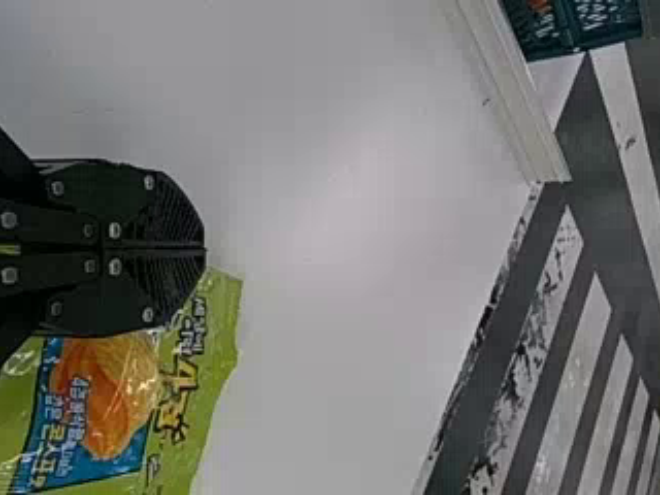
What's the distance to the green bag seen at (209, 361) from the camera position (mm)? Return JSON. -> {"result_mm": 237}
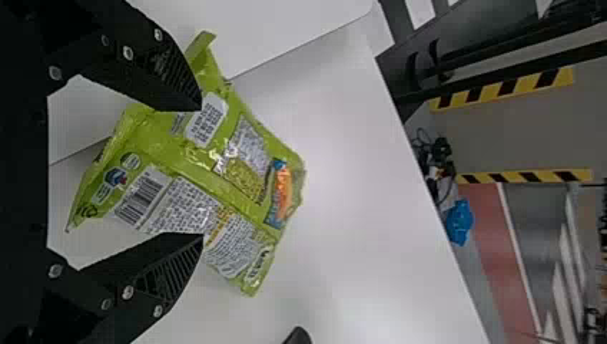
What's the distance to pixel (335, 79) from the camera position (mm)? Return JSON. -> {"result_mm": 466}
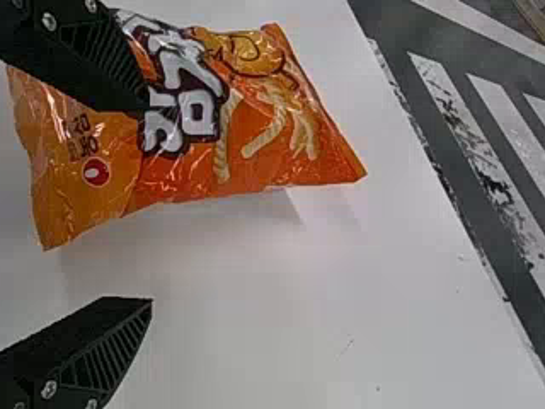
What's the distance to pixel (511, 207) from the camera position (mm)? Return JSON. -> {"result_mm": 2148}
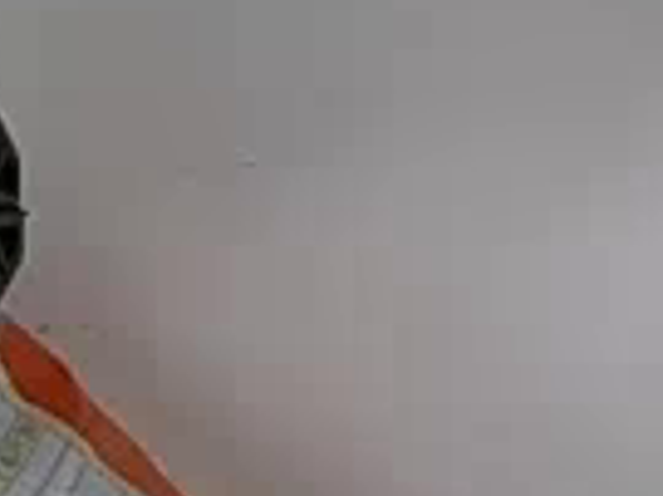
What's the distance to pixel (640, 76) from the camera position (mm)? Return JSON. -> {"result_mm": 298}
